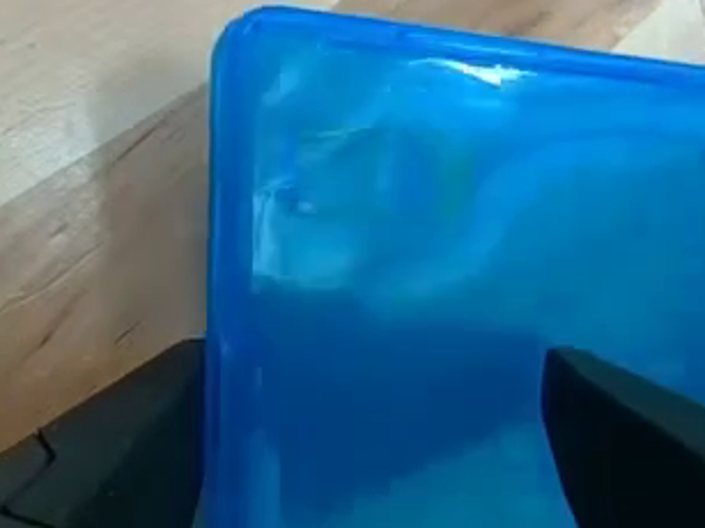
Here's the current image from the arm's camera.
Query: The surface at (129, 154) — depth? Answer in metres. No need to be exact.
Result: approximately 0.10m
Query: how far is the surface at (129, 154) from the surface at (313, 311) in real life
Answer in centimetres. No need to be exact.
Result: approximately 3cm
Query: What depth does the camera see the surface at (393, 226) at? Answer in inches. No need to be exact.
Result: approximately 4in
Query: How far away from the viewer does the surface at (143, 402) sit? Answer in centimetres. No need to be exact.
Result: approximately 8cm
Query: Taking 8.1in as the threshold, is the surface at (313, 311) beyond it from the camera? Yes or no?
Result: no
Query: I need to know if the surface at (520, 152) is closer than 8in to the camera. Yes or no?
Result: yes
